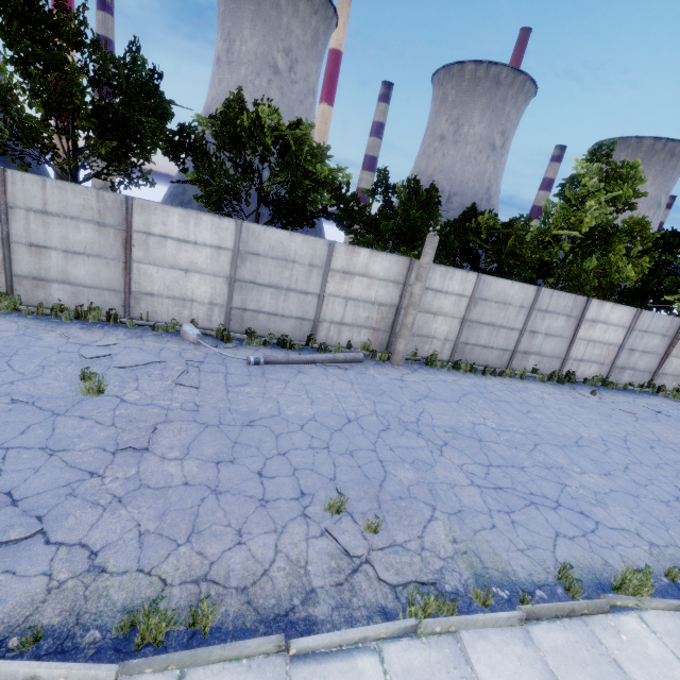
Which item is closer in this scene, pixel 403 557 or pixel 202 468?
pixel 403 557

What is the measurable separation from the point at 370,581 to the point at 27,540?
4.16 meters

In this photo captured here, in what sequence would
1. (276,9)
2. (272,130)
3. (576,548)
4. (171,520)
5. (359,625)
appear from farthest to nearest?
(276,9) → (272,130) → (576,548) → (171,520) → (359,625)

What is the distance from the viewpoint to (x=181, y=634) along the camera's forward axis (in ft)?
11.3

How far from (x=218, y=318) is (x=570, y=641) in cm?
1102

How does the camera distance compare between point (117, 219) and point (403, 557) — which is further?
point (117, 219)

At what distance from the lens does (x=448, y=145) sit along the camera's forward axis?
79125 millimetres

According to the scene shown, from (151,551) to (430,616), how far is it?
3.52 metres

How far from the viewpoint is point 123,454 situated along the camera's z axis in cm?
555

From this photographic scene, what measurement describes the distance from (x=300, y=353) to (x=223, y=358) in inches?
99.0

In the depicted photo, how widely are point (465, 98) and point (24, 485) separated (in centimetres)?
9634

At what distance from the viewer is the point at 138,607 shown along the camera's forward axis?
3598 millimetres

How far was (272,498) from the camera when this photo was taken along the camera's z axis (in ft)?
17.6

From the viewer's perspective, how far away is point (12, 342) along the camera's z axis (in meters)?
8.05

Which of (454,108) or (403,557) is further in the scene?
(454,108)

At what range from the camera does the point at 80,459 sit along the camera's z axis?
5254 mm

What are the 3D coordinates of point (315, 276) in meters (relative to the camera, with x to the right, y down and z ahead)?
(-0.86, -2.18, 11.71)

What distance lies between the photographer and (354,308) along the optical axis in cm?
1242

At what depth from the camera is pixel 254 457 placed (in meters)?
6.16

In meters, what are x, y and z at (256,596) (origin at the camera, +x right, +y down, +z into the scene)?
(-0.97, 2.98, 3.95)

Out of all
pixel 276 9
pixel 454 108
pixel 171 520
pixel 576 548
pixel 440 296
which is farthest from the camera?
pixel 454 108

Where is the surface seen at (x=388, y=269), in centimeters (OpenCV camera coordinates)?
(173, -253, 1218)

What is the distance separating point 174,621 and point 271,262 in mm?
9452
